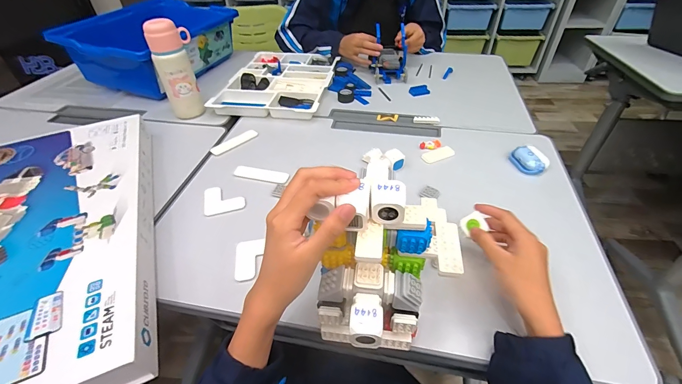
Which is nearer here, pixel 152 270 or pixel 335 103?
pixel 152 270

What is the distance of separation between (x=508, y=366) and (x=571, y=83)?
2631mm

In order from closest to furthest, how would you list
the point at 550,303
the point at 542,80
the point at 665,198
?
1. the point at 550,303
2. the point at 665,198
3. the point at 542,80

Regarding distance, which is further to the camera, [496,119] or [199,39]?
[199,39]

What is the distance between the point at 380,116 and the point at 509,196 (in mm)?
354

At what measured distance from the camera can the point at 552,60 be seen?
224.6cm

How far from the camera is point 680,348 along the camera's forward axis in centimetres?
87.1

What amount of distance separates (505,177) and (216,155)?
569 mm

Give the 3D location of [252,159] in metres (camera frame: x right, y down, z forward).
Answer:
(-0.181, -0.067, 0.659)

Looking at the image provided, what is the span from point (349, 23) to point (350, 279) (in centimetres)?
103.7

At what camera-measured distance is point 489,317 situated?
0.422 metres

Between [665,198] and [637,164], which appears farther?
[665,198]

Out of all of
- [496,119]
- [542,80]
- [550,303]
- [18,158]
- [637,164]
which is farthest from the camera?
[542,80]

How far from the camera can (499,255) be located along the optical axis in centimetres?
38.7

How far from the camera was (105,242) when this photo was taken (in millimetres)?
441

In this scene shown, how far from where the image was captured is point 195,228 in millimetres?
529

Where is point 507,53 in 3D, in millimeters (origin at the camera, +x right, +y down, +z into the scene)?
(1162, -967, 2264)

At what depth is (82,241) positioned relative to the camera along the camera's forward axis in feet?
1.446

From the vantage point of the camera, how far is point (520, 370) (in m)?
0.329

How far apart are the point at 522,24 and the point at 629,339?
2327 millimetres

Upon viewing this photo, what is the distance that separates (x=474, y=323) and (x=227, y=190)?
44.9 centimetres

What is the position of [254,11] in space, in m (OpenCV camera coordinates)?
(-0.385, -0.802, 1.442)

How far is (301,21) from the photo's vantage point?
1.102m
